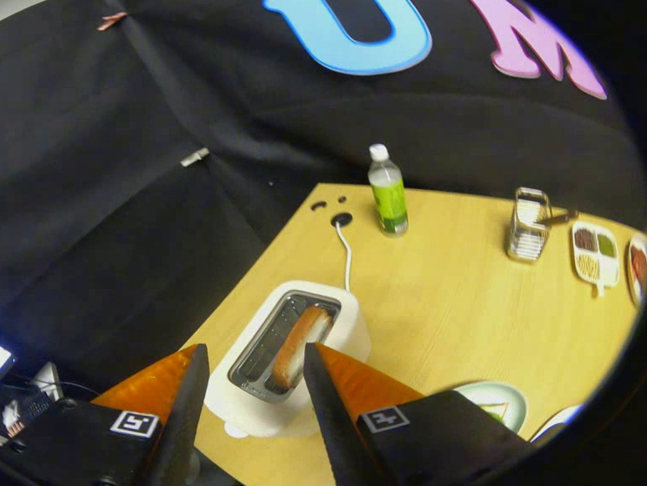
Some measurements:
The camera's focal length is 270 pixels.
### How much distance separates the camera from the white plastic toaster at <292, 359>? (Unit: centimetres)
Maybe 24.2 cm.

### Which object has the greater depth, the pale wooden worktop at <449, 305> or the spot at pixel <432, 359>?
The pale wooden worktop at <449, 305> is the more distant one.

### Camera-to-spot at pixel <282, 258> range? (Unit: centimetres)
About 65.9 cm.

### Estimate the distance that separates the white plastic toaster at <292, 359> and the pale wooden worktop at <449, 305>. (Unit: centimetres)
My estimate is 31.6 cm.

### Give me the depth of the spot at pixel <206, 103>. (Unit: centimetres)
It's roughly 71.0 cm from the lens.

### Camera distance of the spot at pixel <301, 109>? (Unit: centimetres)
About 65.3 cm.

